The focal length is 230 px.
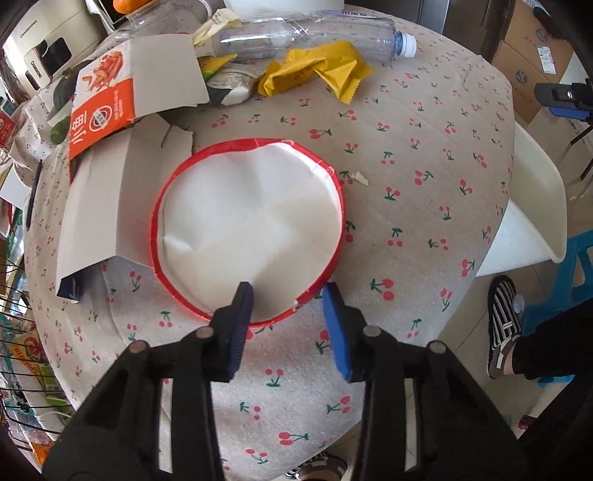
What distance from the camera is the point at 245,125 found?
0.177 metres

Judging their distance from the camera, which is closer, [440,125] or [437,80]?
[440,125]

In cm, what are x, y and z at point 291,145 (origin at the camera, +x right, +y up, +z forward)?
(0.3, 5.5, 13.5)

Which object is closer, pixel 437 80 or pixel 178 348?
pixel 178 348

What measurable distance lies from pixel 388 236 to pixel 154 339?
0.165 m

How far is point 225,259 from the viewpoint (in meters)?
0.131

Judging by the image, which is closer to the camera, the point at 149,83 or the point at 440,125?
the point at 149,83

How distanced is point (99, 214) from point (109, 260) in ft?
0.195

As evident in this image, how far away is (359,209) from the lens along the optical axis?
0.139 metres

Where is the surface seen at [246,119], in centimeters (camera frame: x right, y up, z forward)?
(-3.6, 9.9, 18.0)

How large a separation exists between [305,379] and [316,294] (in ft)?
0.157

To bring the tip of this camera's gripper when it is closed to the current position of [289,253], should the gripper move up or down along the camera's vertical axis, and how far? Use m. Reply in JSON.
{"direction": "up", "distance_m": 0.023}

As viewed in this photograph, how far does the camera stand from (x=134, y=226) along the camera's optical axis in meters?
0.122

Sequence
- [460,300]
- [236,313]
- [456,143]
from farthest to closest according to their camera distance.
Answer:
[456,143] > [460,300] > [236,313]

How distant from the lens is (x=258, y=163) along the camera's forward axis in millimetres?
137

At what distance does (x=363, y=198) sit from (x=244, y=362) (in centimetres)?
12.5

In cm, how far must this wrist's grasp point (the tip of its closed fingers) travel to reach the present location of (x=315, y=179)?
7.0

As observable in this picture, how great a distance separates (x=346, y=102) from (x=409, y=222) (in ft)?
0.362

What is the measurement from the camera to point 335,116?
0.169 m

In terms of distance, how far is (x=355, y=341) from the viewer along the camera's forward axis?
0.242ft

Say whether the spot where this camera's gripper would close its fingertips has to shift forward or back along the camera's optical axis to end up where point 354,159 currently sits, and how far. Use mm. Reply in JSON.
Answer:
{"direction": "forward", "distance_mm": 22}

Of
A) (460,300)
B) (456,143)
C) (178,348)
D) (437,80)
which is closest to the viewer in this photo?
(178,348)

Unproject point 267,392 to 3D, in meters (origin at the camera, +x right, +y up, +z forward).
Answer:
(-0.011, -0.088, 0.103)

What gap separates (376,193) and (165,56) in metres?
0.220

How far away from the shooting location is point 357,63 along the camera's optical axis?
5.58 inches

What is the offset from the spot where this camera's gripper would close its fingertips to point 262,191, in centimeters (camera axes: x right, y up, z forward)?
(-1.5, 6.0, 0.8)

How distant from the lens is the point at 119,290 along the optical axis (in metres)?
0.136
